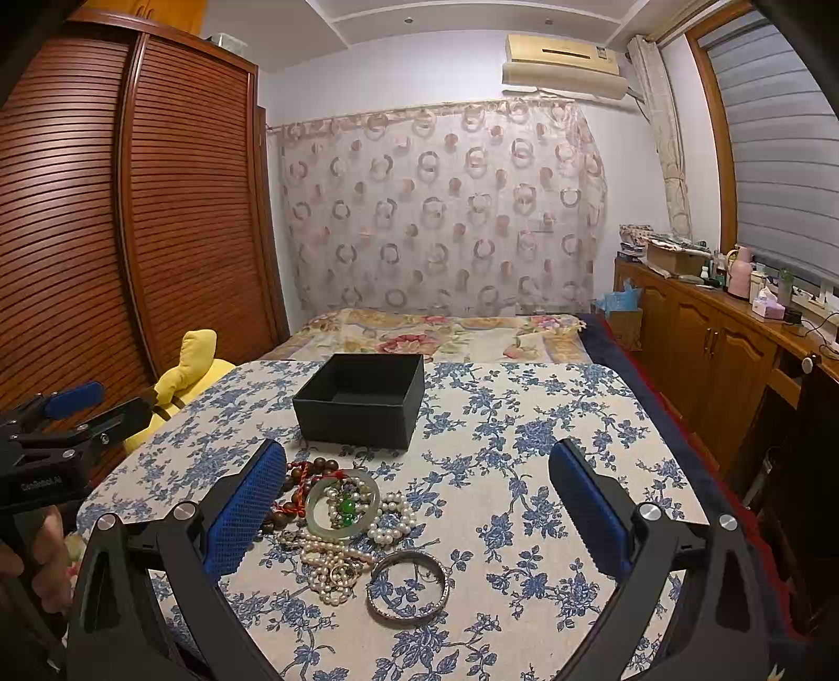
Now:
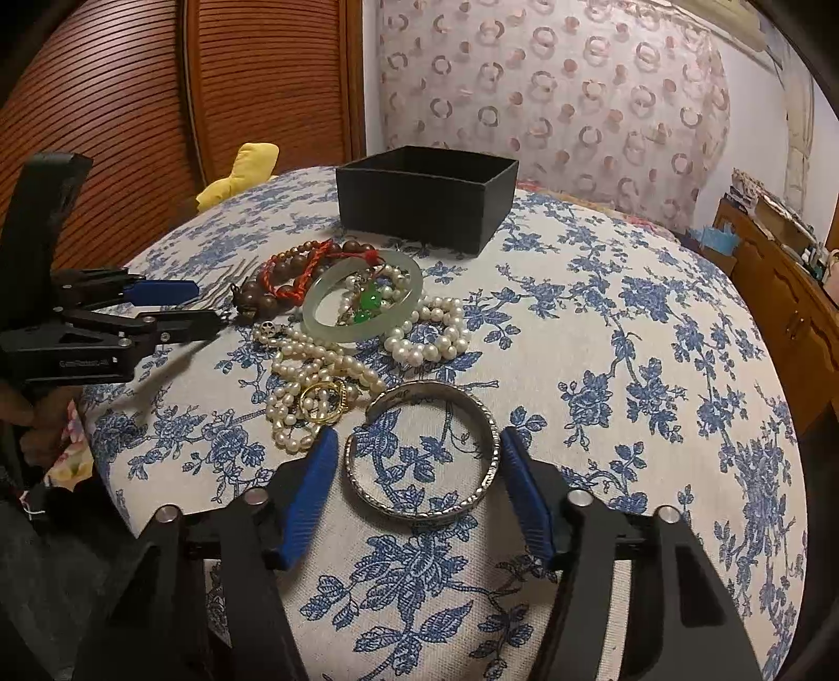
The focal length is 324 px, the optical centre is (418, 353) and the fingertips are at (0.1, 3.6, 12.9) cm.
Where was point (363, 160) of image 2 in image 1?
[308, 385]
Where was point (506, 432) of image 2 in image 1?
[450, 567]
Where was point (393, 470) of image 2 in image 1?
[395, 600]
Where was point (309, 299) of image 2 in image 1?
[308, 511]
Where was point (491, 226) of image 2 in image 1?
[412, 423]
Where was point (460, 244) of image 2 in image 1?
[393, 444]
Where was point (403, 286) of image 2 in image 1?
[366, 491]
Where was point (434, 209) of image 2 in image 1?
[370, 425]
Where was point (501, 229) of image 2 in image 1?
[419, 416]
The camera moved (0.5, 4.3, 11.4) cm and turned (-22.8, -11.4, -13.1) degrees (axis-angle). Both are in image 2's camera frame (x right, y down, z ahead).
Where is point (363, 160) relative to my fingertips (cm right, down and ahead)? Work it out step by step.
Match in image 1: (308, 385)
Lens distortion: too large to triangulate
Depth ≈ 25.6 cm
Right of the camera ≈ -5.0 cm
Down from the camera ≈ -17.8 cm
Offset = (right, down, depth) − fingertips = (-5.0, -17.8, 25.6) − (0.1, 3.6, 12.9) = (-5.1, -21.4, 12.7) cm
Between the fingers? no
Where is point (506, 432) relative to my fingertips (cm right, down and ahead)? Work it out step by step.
Match in image 1: (450, 567)
Lens distortion: too large to triangulate
Depth ≈ 11.3 cm
Right of the camera ≈ 3.2 cm
Down from the camera ≈ 2.9 cm
Offset = (right, down, depth) − fingertips = (3.2, 2.9, 11.3) − (0.1, 3.6, 12.9) = (3.1, -0.7, -1.6) cm
Between the fingers? maybe
